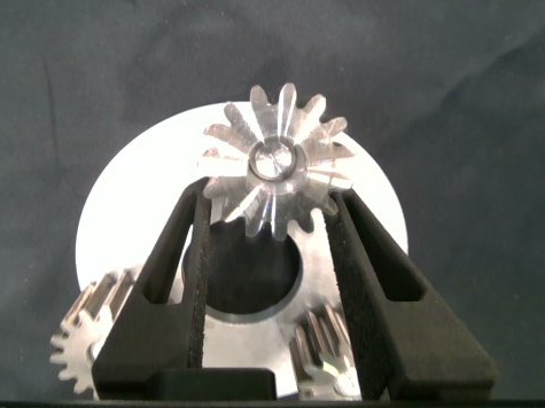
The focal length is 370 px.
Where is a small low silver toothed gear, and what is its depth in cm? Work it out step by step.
Location: (270, 167)
Opposite edges: (208, 175), (345, 147)
Size in the image = sqrt((345 - 208)^2 + (175 - 147)^2) = 140 px
Real size: about 3.9 cm
Depth = focal length * real size / size in the image = 370 * 3.9 / 140 = 10.3 cm
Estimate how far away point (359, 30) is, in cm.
13.5
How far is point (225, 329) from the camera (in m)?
0.165
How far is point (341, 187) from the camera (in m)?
0.103
